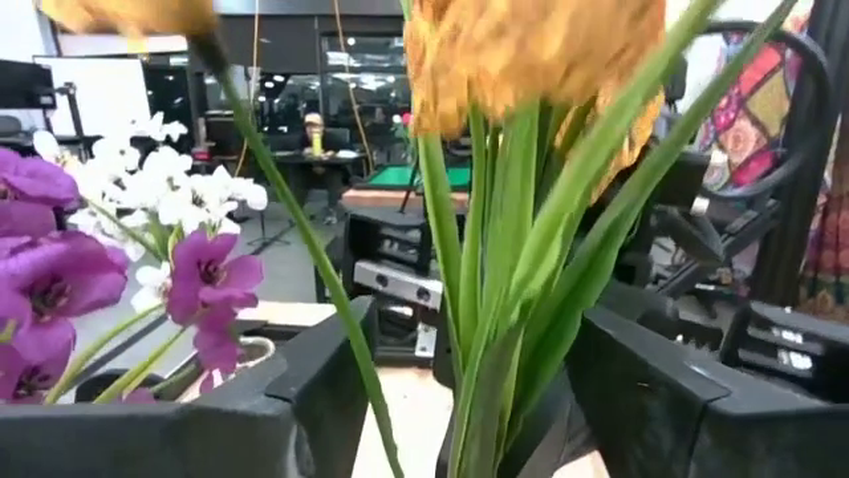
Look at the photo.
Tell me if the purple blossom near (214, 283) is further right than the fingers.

No

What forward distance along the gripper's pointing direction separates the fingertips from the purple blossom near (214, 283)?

2.5 inches

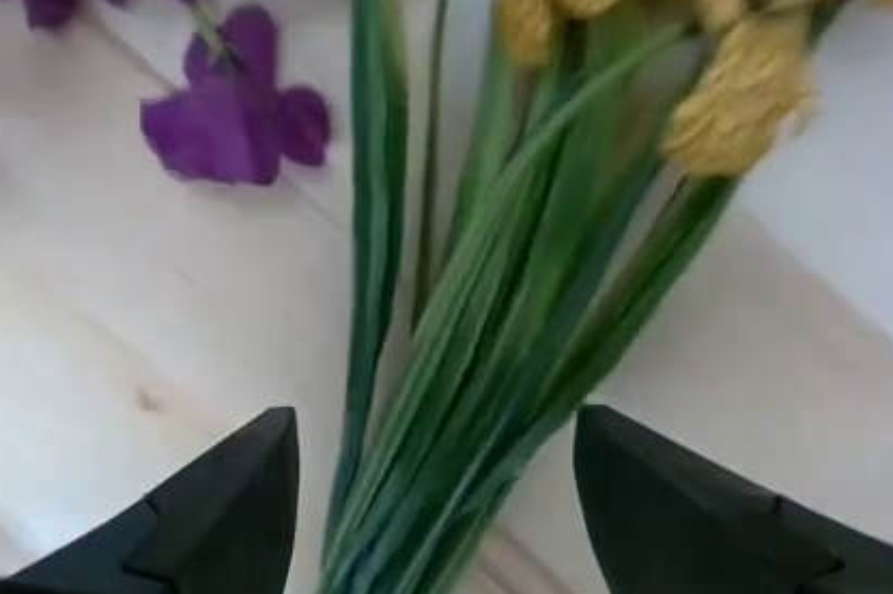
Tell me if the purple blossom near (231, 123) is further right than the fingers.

No

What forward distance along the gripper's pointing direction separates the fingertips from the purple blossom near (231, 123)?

1.0 inches

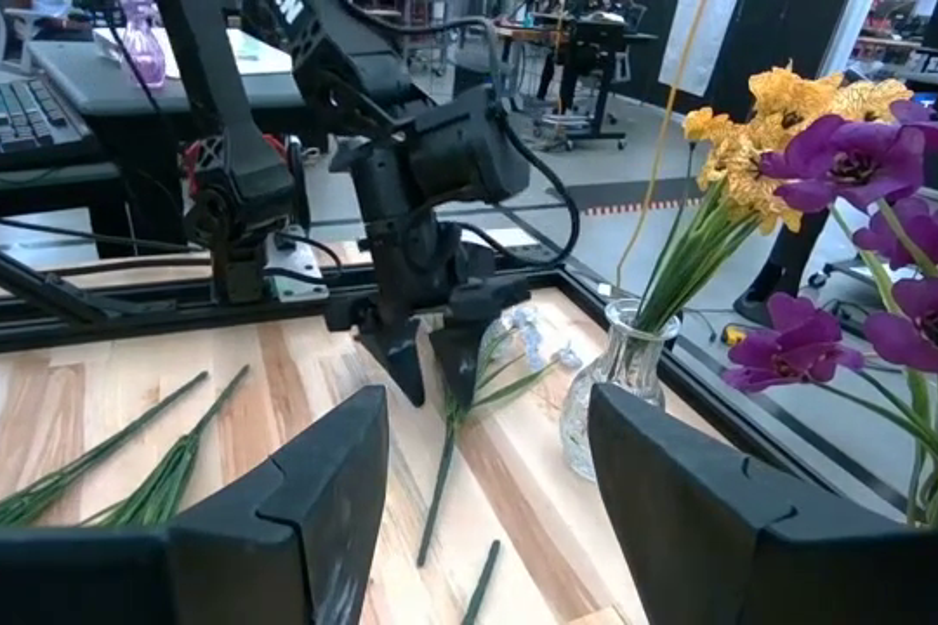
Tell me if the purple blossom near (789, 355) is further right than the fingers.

Yes

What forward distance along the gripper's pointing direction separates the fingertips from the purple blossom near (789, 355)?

2.0 inches

